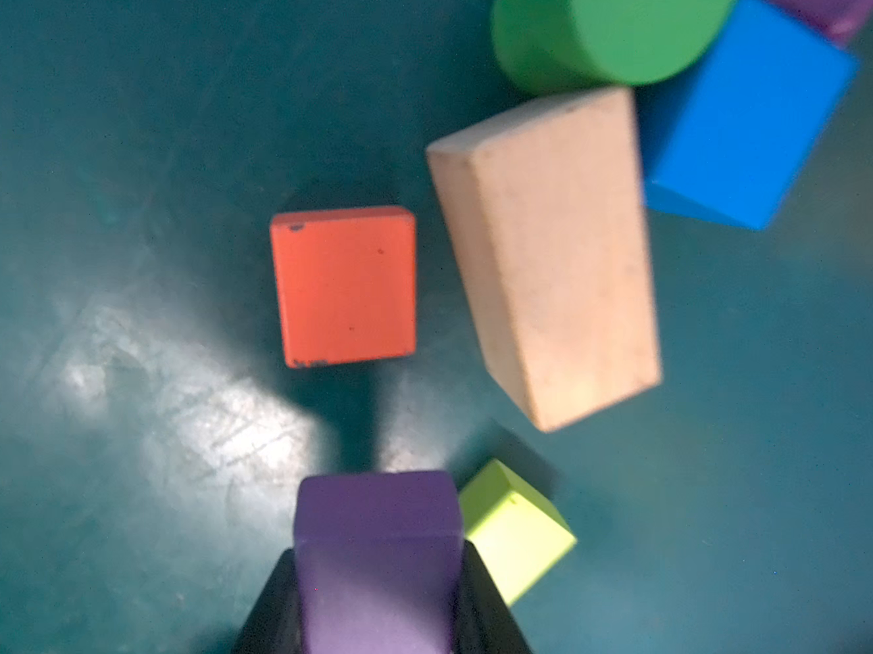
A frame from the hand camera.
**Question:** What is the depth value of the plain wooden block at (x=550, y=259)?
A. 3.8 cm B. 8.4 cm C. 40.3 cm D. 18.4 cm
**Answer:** B. 8.4 cm

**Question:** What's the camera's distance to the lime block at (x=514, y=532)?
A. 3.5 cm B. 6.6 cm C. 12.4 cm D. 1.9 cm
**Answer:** C. 12.4 cm

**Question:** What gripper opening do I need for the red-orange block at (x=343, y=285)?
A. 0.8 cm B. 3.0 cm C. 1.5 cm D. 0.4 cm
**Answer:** B. 3.0 cm

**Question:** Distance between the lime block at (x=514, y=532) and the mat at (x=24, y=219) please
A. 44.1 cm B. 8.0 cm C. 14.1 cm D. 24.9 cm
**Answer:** C. 14.1 cm

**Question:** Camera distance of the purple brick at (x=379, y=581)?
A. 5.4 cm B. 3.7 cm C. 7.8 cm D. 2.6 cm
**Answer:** C. 7.8 cm

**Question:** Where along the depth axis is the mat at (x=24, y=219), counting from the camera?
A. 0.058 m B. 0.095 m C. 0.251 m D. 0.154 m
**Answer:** B. 0.095 m

